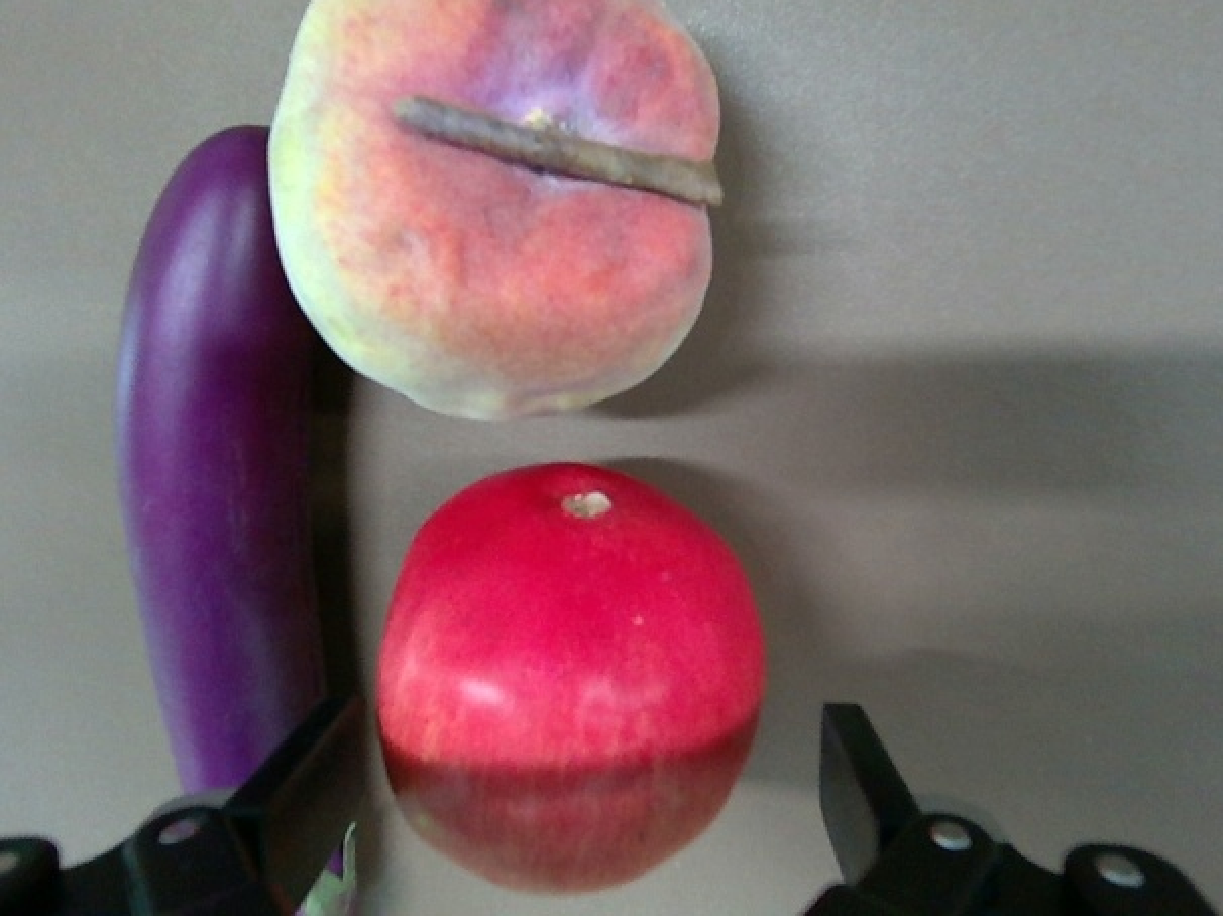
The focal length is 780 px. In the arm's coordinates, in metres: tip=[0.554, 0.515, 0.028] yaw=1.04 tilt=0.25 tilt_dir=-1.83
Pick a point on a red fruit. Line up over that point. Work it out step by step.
Red fruit: at (570, 654)
Going straight down, the gripper lands at: (599, 719)
Offset right in the image ~ 0.008 m (measured in the arm's xy plane; from this camera angle, the point appears left of the landing spot)
Offset up in the image ~ 0.034 m
Image right, in the arm's axes = (cos(yaw), sin(yaw)) = (cos(1.04), sin(1.04)) = (0.506, 0.862)
Image up, in the arm's axes = (-sin(yaw), cos(yaw)) = (-0.862, 0.506)
Move = offset right * image right + offset up * image up = 0.008 * (0.506, 0.862) + 0.034 * (-0.862, 0.506) = (-0.025, 0.024) m
New position = tip + move = (0.554, 0.515) + (-0.025, 0.024) = (0.529, 0.539) m
Length of the move = sqrt((-0.025)**2 + 0.024**2) = 0.035 m
Already lined up (within 0.02 m)? 0.035 >= 0.02, so no
